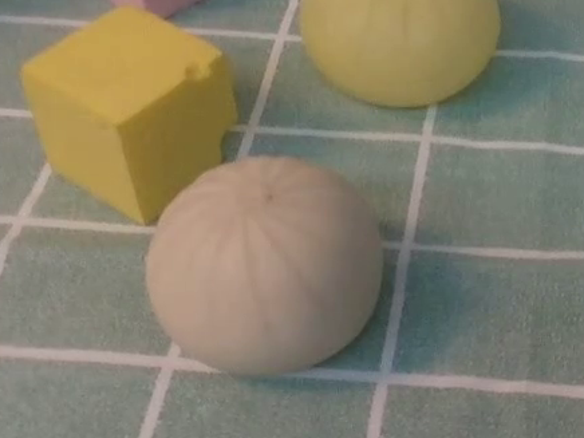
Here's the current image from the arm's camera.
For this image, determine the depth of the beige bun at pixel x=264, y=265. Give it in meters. 0.263m
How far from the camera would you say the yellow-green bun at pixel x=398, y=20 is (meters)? 0.323m
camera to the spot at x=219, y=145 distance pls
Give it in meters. 0.331m
